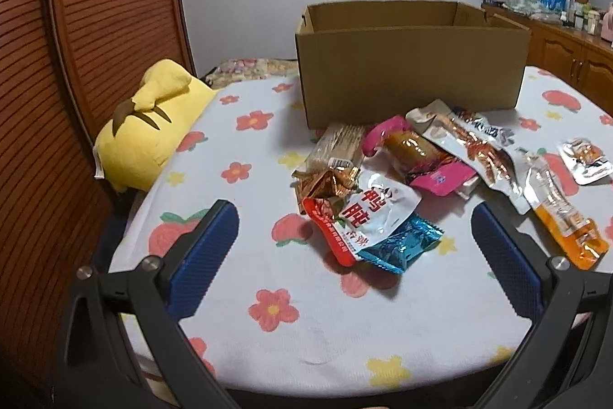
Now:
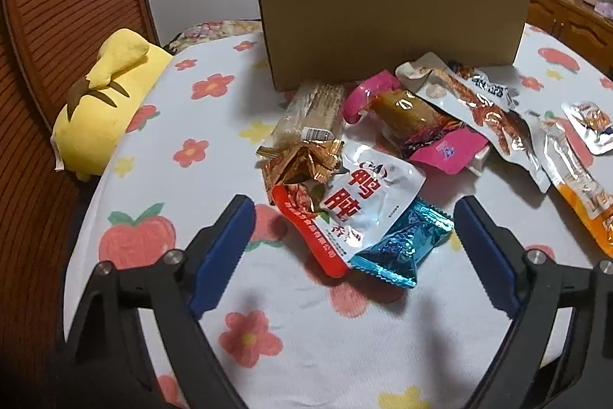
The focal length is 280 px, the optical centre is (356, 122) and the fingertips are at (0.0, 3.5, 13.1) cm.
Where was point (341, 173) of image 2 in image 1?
[357, 193]
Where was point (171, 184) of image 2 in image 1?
[219, 195]
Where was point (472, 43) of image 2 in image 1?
[476, 91]
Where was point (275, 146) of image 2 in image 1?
[307, 171]
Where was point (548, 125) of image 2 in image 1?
[532, 159]
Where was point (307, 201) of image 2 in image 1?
[329, 212]
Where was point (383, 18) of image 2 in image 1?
[398, 72]
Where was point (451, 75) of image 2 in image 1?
[453, 119]
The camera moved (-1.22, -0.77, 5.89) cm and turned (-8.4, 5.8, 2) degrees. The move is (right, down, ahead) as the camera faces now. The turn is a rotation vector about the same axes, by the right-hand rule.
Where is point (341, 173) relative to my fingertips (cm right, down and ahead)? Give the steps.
In image 1: (357, 193)
Lens distortion: small
Without the rotation = (357, 193) rotated by (8.4, -5.8, -2) degrees = (331, 151)
Parallax in y = 151 - 173 = -22 px
Pixels from centre = 151 - 122 = 29 px
Depth = (focal length * move down - pixels from centre * move ahead) / parallax = (280 * (-0.77) - 29 * 5.89) / (-22) = (-215.6 - 170.81) / (-22) = -386.41 / (-22) = 17.6 cm
Right of the camera = (x - centre x) * depth / focal length = (341 - 356) * 17.6 / 280 = -0.9 cm
Down from the camera = (y - centre y) * depth / focal length = (173 - 122) * 17.6 / 280 = 3.2 cm
Offset = (right, down, depth) - fingertips = (-0.9, 3.2, 17.6) - (0.0, 3.5, 13.1) = (-0.9, -0.3, 4.5) cm
Between the fingers? no
